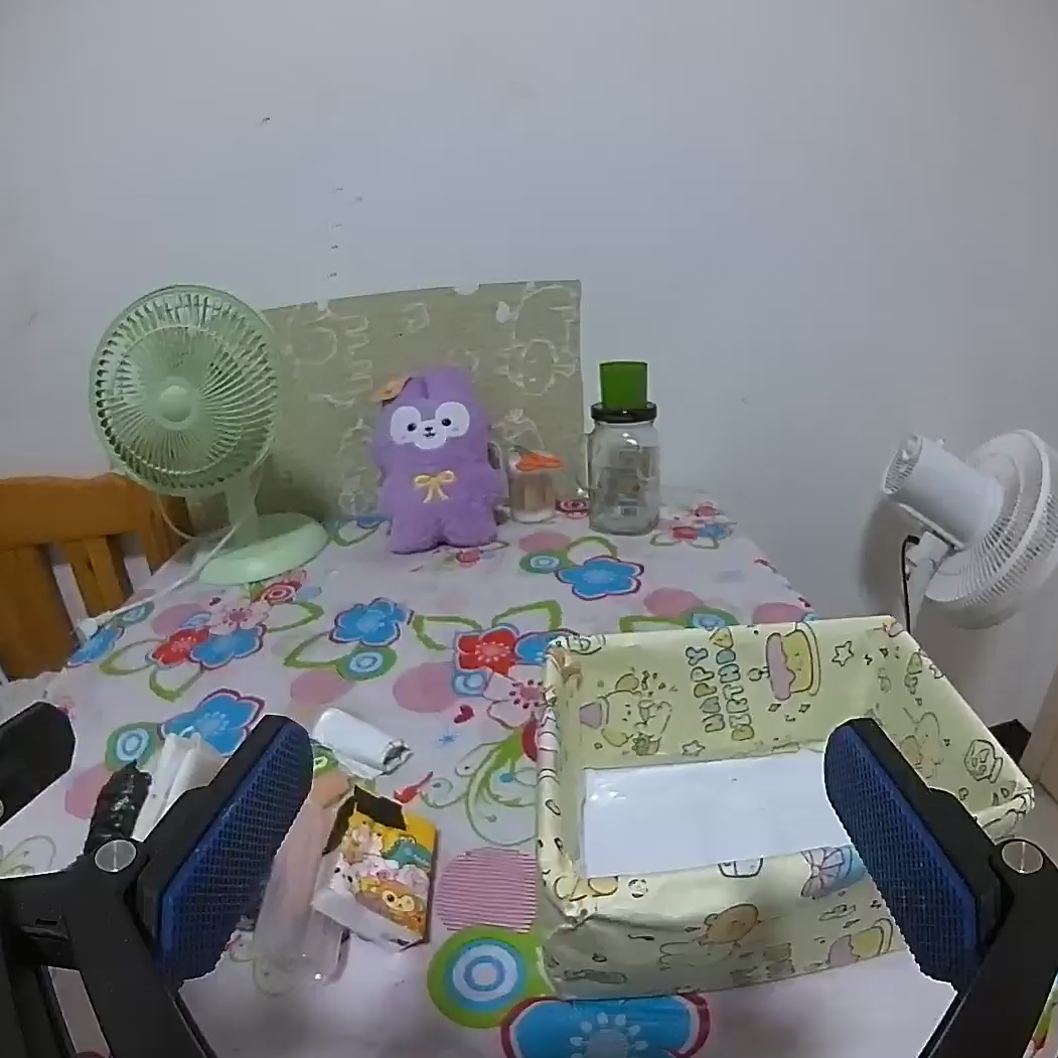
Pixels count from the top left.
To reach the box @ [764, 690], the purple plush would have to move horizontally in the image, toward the right.
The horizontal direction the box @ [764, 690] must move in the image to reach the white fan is right.
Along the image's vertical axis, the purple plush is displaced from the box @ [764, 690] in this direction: up.
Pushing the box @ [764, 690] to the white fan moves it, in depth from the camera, farther
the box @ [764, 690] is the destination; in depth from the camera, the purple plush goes closer
